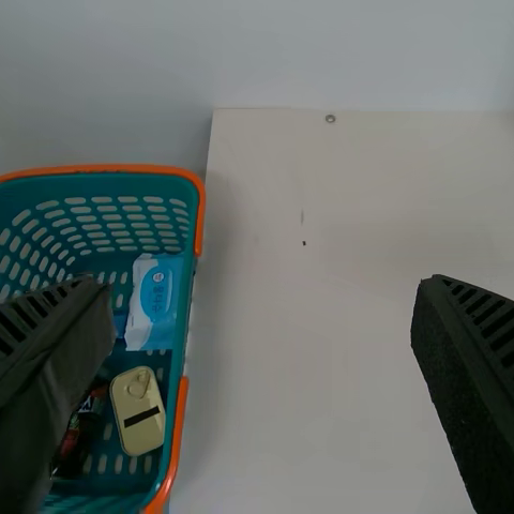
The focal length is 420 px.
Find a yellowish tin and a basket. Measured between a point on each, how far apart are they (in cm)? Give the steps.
Yellowish tin: at (137, 410), depth ≈ 50.1 cm
Basket: at (181, 311), depth ≈ 40.7 cm
Offset across the image ≈ 15.6 cm
Depth offset = 50.1 - 40.7 = 9.4 cm
Total distance = sqrt(offset across the image^2 + depth offset^2) = sqrt(15.6^2 + 9.4^2) = 18.2 cm
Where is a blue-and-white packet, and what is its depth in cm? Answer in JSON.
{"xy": [155, 300], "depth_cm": 56.4}
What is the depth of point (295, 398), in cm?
42.4
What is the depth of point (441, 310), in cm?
9.8
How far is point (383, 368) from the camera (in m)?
0.439
